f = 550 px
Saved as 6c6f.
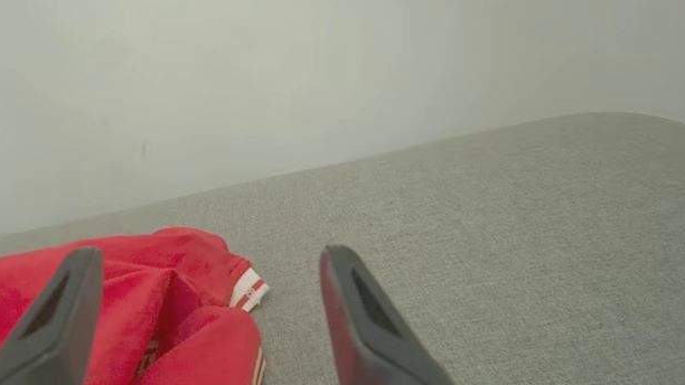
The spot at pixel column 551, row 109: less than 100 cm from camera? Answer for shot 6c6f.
Yes.
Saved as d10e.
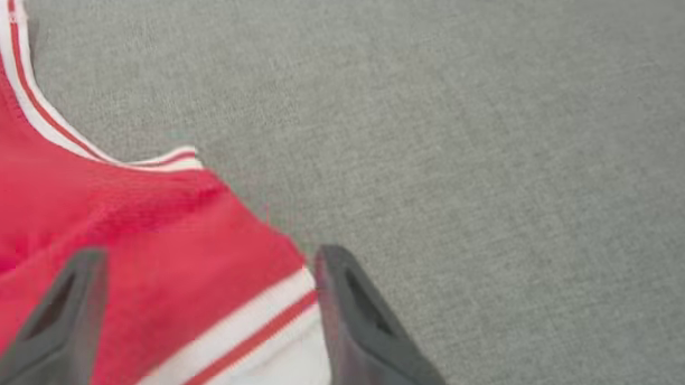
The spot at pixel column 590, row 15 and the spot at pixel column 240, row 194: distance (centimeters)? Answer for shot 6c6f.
About 39.0 cm.
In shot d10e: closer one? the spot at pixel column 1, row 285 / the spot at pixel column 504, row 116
The spot at pixel column 1, row 285.
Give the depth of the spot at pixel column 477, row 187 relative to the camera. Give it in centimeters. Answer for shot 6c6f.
About 37.1 cm.
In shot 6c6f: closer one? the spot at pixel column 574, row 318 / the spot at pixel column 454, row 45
The spot at pixel column 574, row 318.
